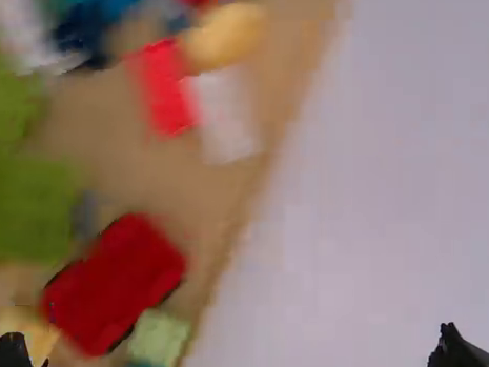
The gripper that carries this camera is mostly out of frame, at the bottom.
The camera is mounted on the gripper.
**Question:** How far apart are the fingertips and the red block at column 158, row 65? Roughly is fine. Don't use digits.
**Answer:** Twenty-four centimetres.

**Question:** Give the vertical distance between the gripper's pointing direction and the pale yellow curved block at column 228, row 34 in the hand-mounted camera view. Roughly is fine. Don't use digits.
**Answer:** Up by six centimetres.

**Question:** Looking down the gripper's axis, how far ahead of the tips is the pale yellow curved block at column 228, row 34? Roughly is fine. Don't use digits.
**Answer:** Twenty-two centimetres.

